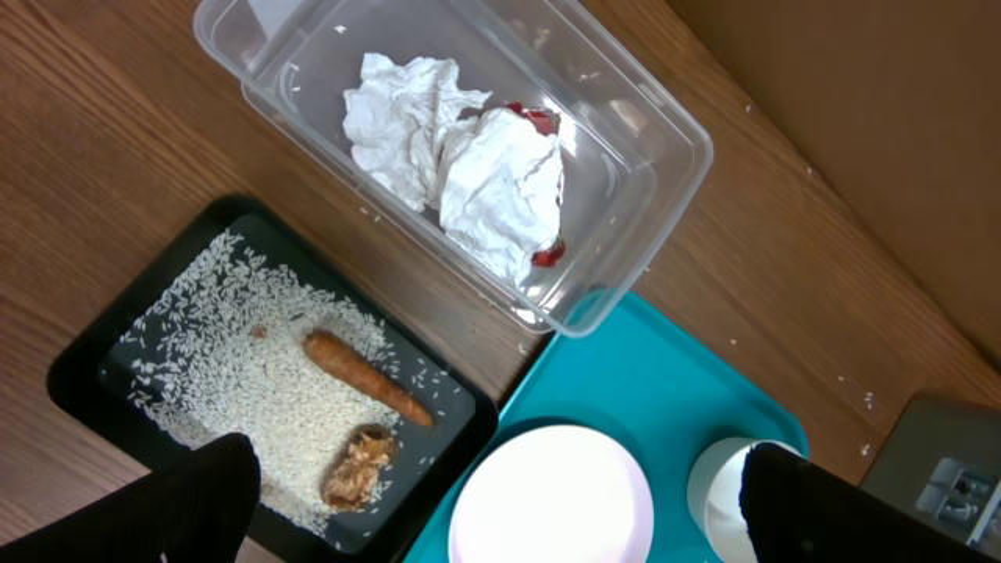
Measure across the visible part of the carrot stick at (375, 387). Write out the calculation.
Physical size ≈ 12.0 cm
Edges: (307, 336), (427, 426)
Size in the image = √((427 - 307)² + (426 - 336)²) = 150 px
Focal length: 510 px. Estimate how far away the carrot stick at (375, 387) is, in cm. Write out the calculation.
Depth = focal length × physical size / size in the image = 510 × 12.0 / 150 = 40.8 cm
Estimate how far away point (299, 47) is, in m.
0.392
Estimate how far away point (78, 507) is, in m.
0.364
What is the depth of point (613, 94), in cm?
39.8
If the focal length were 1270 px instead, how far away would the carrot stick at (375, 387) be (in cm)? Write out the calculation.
Depth = focal length × physical size / size in the image = 1270 × 12.0 / 150 = 101.6 cm
